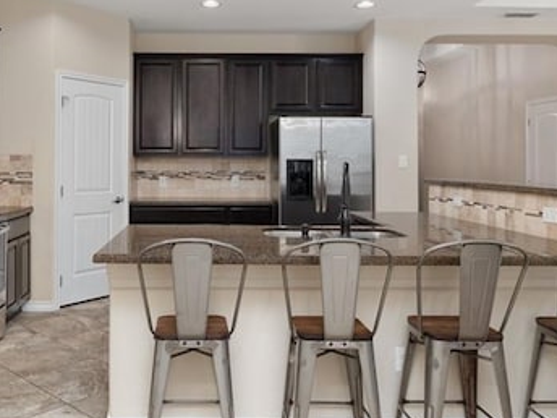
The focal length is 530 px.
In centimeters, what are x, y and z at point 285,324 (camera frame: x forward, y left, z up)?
(257, -2, -54)

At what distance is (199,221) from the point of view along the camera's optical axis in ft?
16.8

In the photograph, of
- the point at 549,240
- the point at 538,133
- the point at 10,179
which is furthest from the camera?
the point at 538,133

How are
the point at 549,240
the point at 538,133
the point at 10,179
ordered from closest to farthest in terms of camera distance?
the point at 549,240 → the point at 10,179 → the point at 538,133

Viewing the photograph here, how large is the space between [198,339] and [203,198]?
375 centimetres

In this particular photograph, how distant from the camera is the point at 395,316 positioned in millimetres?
2643

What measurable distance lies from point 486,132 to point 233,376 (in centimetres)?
594

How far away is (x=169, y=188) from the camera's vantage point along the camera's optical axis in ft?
18.7

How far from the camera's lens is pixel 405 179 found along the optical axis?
529 cm

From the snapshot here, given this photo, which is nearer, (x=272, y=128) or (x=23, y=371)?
(x=23, y=371)

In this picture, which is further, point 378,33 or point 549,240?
point 378,33

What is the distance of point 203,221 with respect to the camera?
5131 mm

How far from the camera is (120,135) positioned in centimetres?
481

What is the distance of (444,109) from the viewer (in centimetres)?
828

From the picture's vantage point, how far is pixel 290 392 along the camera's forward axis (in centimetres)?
248

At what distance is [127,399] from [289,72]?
3.89m

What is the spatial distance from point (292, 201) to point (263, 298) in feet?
8.47

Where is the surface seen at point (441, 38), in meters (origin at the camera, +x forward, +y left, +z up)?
(5.31, -1.57, 1.69)

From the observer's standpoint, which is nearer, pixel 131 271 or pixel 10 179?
pixel 131 271

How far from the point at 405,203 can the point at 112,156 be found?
2853 mm

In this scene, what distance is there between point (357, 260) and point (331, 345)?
0.36 meters

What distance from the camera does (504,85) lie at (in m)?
7.05

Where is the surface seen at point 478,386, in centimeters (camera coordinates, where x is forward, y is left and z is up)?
(274, -92, -83)
